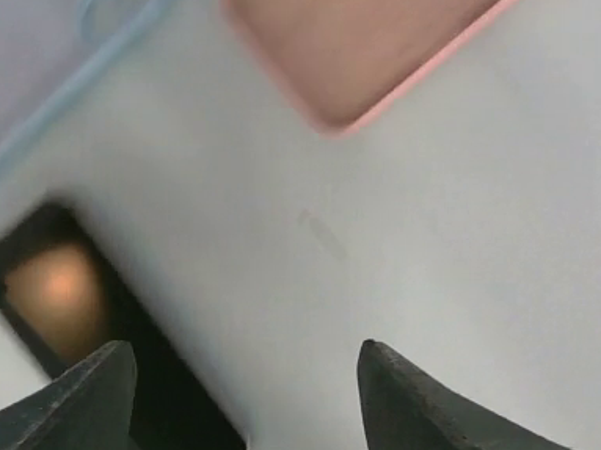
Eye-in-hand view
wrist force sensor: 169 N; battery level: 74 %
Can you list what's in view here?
Pink tray-like object, black box-like object, light blue edge, pale surface, two gripper fingers
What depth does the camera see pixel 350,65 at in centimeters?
Approx. 24.3 centimeters.
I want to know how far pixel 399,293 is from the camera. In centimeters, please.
Approx. 26.1 centimeters.
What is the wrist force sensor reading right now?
169 N
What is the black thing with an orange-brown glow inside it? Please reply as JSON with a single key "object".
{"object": "a dark, box-like item with straight sides, too blurry to name for certain"}
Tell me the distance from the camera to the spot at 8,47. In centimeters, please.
Approx. 27.6 centimeters.
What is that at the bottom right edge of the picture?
A dark gripper finger
